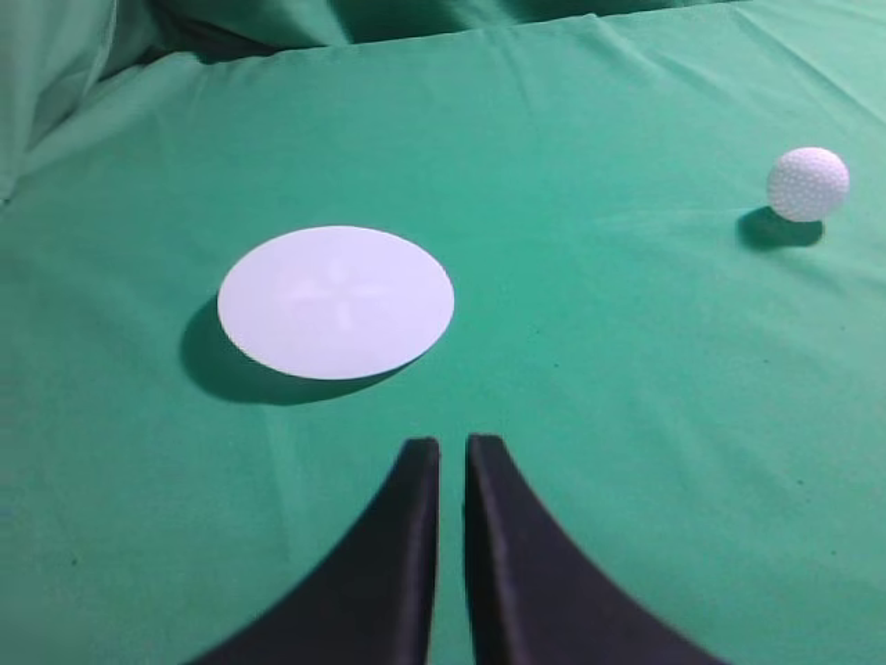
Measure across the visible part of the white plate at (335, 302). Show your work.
True size ≈ 11.8 cm
Opposite edges: (218, 302), (454, 302)
Size in the image = 454 − 218 = 236 px
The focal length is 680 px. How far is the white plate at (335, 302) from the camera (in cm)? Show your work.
Distance = focal length × true size / size in the image = 680 × 11.8 / 236 = 34.0 cm
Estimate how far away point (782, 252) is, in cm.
35.7
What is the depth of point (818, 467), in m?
0.257
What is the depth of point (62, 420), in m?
0.306
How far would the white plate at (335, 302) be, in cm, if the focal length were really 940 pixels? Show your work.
Distance = focal length × true size / size in the image = 940 × 11.8 / 236 = 47.0 cm
